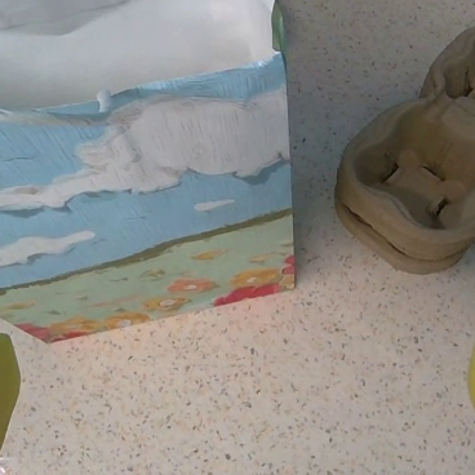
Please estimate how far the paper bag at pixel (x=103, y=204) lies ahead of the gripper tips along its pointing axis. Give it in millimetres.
144 mm.
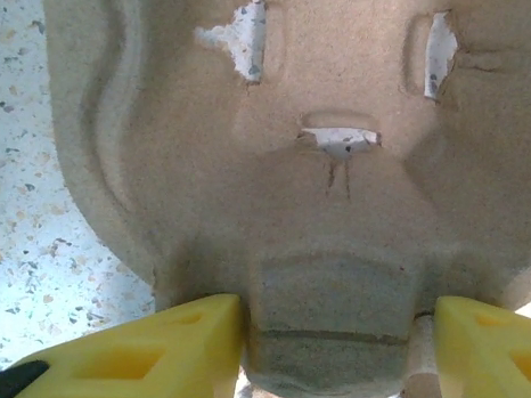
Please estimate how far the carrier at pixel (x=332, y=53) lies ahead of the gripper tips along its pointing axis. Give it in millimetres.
47 mm.
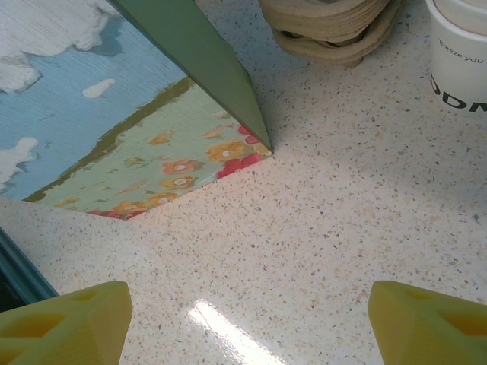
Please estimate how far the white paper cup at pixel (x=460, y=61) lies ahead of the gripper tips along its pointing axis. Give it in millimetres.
120 mm.
